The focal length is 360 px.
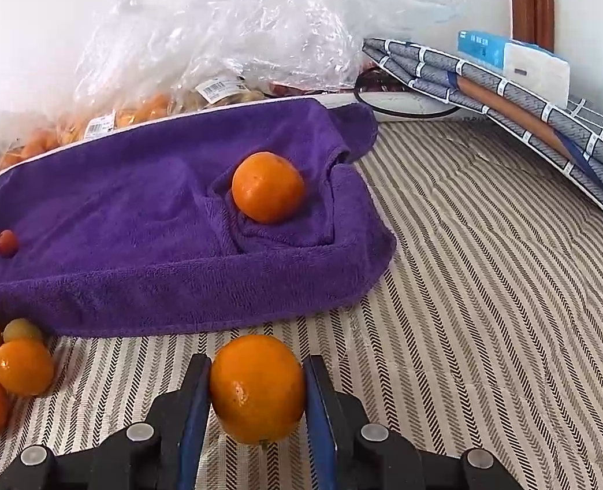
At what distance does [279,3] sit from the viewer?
0.330 m

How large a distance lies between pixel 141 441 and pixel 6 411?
5.24 inches

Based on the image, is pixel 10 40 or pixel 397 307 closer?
pixel 397 307

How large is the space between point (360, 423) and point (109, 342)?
0.466 ft

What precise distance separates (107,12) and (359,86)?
0.356 meters

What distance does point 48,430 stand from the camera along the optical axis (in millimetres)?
121

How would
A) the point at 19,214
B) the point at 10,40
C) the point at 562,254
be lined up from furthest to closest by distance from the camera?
1. the point at 10,40
2. the point at 19,214
3. the point at 562,254

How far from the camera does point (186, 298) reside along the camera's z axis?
15.0 cm

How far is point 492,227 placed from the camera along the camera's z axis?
20.6cm

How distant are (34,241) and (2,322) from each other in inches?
4.09

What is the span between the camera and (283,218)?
0.203 metres

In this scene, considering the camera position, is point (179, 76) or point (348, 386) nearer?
point (348, 386)

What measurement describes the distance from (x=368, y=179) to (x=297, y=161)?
5.5 centimetres

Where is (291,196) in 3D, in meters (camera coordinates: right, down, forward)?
(-0.005, -0.027, 0.197)

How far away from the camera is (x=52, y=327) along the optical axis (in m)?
0.158

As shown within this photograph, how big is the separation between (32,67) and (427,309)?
590 millimetres

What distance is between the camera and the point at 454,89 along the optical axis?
11.26 inches

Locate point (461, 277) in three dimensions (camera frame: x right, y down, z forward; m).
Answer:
(0.086, 0.016, 0.177)

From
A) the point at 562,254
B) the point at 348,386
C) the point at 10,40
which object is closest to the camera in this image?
the point at 348,386

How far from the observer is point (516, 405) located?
0.392 feet

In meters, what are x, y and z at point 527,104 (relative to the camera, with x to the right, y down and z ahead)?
(0.182, -0.113, 0.225)

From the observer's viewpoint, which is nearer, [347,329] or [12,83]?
[347,329]

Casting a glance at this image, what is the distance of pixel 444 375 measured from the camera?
0.135 meters
